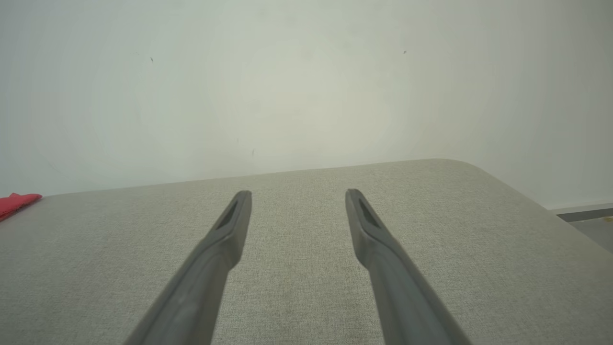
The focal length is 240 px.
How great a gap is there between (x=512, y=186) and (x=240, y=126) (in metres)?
0.777

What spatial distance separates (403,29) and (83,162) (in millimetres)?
894

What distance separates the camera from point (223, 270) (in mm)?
80

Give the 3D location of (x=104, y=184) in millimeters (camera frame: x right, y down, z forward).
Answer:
(-598, -18, 668)

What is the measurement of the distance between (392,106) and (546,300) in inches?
19.12

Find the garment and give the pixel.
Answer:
(17, 202)

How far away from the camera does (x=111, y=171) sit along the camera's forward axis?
65.0 centimetres

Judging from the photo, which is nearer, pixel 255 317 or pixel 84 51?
pixel 255 317

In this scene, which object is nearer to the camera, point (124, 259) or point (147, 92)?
point (124, 259)

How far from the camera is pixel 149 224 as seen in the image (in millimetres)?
335

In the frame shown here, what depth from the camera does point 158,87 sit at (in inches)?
21.97

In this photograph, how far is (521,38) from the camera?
0.502 m

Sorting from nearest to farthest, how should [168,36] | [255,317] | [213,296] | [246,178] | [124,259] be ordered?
[213,296] → [255,317] → [124,259] → [246,178] → [168,36]

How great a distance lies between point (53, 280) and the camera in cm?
25.5

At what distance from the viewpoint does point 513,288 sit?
209 millimetres

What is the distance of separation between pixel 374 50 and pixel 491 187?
1.221 ft

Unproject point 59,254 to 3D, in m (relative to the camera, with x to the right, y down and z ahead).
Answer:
(-0.328, 0.084, 0.292)

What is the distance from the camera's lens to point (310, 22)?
500 millimetres
